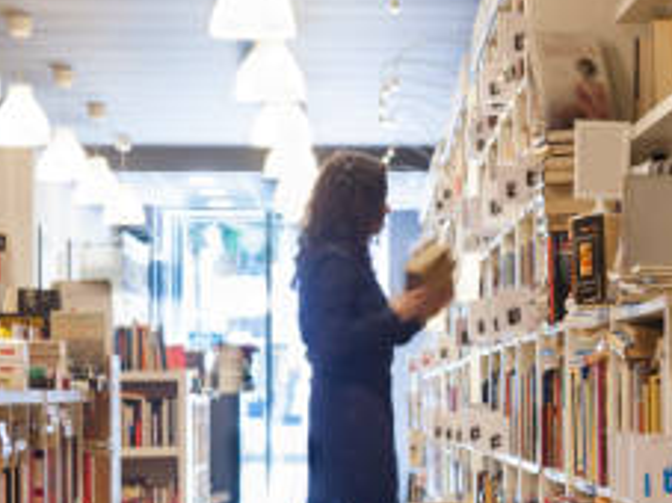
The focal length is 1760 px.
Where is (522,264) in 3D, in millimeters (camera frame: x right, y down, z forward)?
(586, 41, 5495)

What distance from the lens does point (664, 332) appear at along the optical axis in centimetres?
335

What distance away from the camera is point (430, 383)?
1126 centimetres

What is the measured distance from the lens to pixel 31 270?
15068mm

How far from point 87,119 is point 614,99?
10697mm

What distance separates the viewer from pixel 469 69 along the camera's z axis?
8478 mm

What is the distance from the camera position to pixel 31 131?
29.0 feet

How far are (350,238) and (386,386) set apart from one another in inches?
20.8

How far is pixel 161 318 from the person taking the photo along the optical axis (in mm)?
20833

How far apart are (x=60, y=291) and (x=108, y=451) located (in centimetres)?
154

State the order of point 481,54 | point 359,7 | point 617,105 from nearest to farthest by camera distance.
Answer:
1. point 617,105
2. point 481,54
3. point 359,7

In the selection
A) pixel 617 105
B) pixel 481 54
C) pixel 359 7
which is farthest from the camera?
pixel 359 7

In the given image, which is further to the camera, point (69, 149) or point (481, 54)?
point (69, 149)

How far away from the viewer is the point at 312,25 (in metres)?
11.3

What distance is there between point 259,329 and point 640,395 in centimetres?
1662

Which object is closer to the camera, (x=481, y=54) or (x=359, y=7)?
(x=481, y=54)

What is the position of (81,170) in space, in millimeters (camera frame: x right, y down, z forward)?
(-1583, -504, 11193)

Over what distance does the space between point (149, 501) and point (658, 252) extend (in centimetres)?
575

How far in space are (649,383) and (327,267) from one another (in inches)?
100

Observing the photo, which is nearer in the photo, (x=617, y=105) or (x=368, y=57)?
(x=617, y=105)

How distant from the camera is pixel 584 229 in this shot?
421 centimetres

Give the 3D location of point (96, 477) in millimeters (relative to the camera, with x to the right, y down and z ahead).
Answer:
(-900, 854, 6670)

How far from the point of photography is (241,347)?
13.6 meters
